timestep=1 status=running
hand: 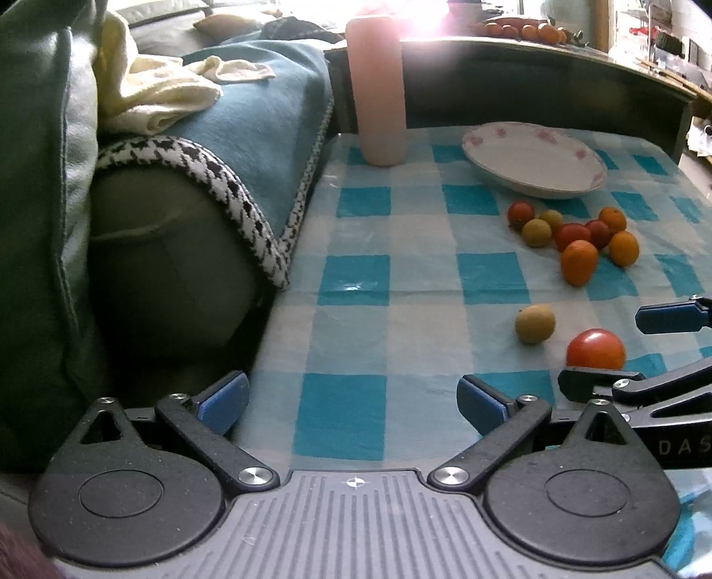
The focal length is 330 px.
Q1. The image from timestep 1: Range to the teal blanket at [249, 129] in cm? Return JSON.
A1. {"answer_cm": 21.2}

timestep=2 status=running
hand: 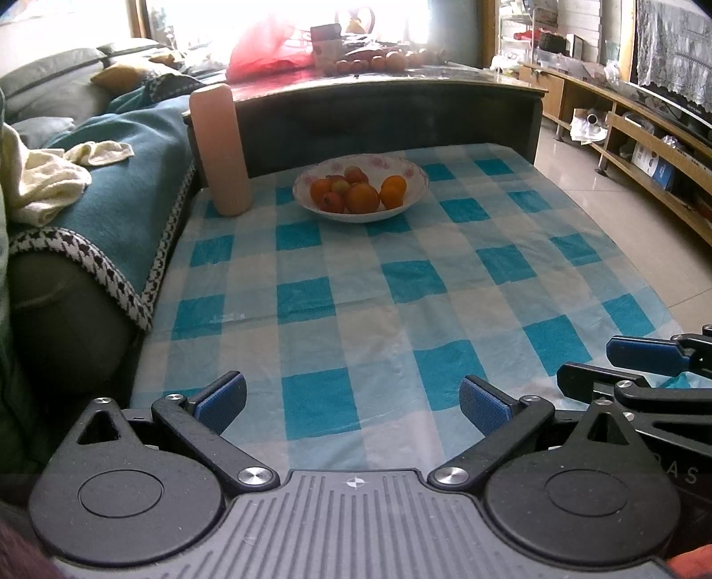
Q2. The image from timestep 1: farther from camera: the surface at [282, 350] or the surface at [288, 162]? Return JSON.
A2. {"answer": "surface at [288, 162]"}

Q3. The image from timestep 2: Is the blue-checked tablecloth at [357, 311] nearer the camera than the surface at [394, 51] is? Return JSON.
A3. {"answer": true}

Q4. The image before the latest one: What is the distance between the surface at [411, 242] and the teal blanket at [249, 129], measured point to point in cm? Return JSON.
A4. {"answer_cm": 15.9}

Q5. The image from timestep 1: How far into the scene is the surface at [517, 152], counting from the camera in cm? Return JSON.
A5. {"answer_cm": 34.5}

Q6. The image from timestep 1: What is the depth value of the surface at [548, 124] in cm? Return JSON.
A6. {"answer_cm": 38.2}

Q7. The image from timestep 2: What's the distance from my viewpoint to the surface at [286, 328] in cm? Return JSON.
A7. {"answer_cm": 28.9}

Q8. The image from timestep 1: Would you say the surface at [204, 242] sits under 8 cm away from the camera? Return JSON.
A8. {"answer": false}

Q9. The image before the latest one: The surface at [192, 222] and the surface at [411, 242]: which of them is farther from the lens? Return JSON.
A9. {"answer": "surface at [411, 242]"}

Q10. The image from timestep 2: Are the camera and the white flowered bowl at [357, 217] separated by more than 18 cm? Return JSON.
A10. {"answer": true}

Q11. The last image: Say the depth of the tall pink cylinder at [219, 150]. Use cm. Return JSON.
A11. {"answer_cm": 35.4}

